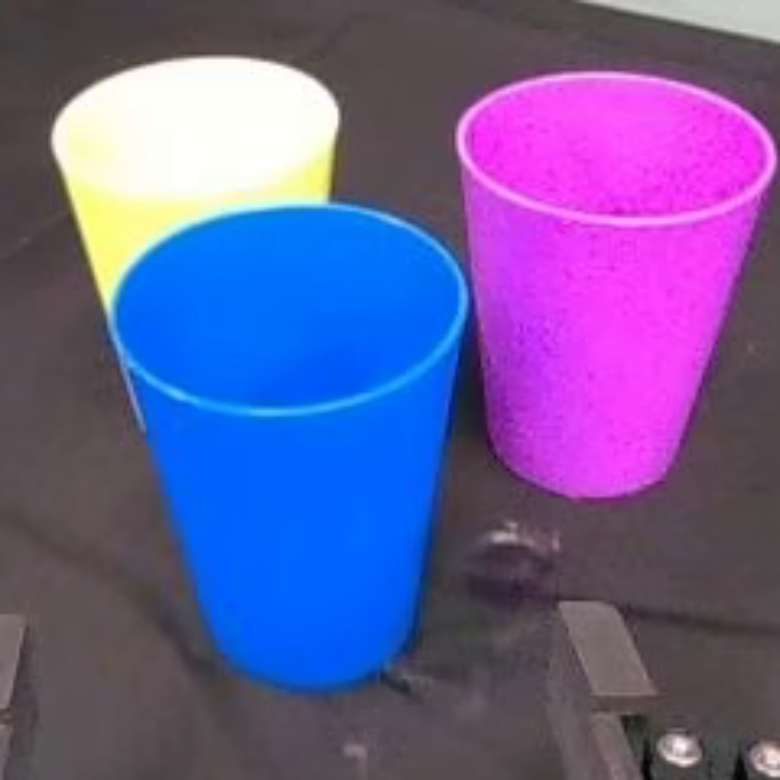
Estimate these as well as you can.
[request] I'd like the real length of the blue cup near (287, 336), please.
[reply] 0.093 metres
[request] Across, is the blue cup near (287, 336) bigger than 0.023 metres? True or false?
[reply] true
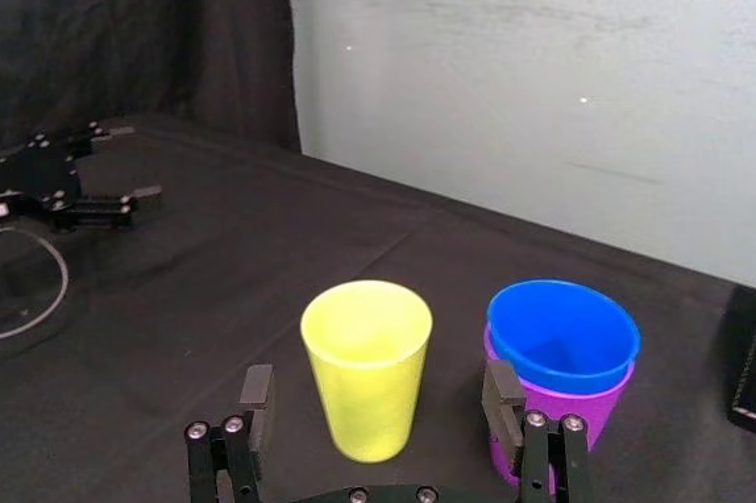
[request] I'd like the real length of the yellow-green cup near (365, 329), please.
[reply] 0.093 metres
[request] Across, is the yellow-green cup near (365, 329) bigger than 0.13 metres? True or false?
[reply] false
